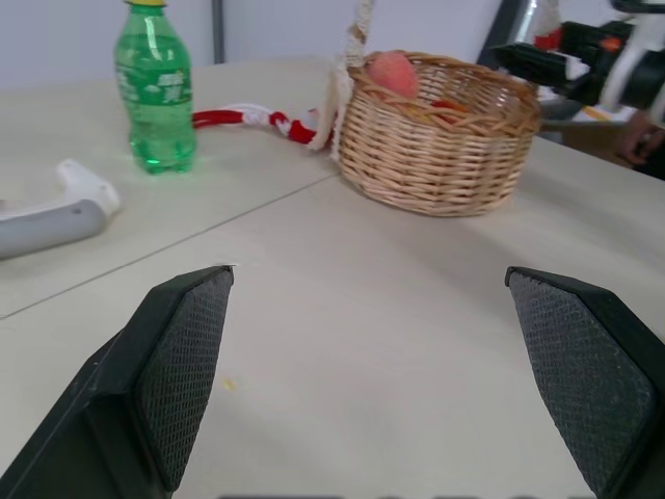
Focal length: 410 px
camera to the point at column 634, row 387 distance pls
About 6.1 centimeters.

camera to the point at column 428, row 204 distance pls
About 38.0 centimeters.

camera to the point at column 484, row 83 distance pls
About 45.5 centimeters.

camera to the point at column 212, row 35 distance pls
About 90.2 centimeters.

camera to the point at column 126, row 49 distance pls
About 33.7 centimeters.

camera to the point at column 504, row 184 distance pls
About 38.6 centimeters.

